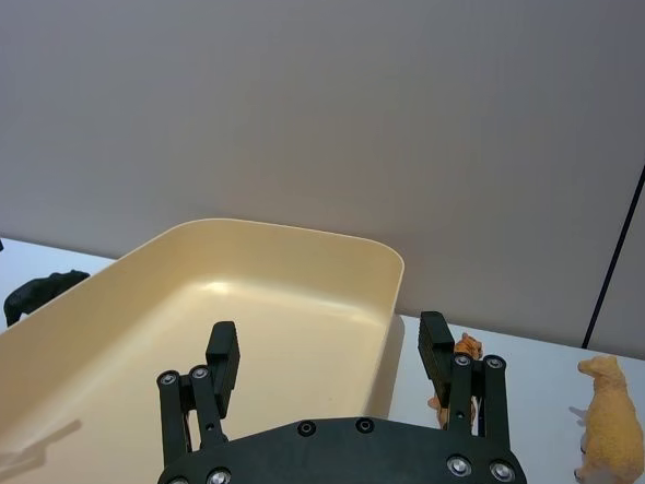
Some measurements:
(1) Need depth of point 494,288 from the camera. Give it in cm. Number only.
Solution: 41
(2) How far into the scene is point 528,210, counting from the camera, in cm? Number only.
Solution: 37
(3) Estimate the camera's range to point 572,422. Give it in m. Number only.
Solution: 0.33
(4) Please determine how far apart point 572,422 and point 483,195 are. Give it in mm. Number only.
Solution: 191
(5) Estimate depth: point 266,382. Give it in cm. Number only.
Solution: 36
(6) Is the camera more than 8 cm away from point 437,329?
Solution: Yes
